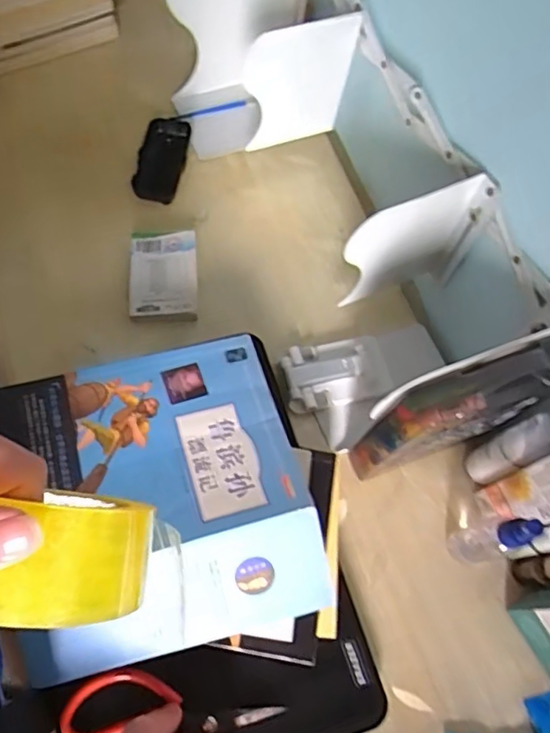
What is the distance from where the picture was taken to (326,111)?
65.2 cm

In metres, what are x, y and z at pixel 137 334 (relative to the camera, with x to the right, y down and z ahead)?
(-0.142, -0.033, 0.591)

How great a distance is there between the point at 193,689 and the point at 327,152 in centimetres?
58.6

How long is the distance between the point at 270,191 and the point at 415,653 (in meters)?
0.504

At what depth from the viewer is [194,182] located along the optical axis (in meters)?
0.665

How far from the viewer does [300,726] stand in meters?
0.444

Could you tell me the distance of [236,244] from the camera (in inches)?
25.76

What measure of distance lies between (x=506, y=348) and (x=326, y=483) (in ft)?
0.585

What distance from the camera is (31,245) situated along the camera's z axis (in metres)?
0.623

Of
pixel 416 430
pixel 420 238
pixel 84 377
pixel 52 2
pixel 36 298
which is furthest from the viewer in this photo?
pixel 52 2

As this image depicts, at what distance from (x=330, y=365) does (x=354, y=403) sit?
4.5cm

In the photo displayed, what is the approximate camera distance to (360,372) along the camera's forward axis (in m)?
0.583

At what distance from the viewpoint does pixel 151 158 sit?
2.152ft

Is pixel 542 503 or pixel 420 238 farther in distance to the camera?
pixel 420 238

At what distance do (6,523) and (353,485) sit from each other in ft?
1.339

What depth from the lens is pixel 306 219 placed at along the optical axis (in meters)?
0.677

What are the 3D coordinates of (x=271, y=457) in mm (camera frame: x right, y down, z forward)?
(-4, 71, 451)

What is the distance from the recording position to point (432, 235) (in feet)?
1.791

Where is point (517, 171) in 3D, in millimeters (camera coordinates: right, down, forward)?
(805, -649, 2045)

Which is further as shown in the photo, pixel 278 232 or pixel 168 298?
pixel 278 232

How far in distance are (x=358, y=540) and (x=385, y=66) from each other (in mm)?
440

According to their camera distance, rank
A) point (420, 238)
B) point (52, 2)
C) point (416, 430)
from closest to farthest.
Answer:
point (416, 430)
point (420, 238)
point (52, 2)

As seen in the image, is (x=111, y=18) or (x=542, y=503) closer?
(x=542, y=503)
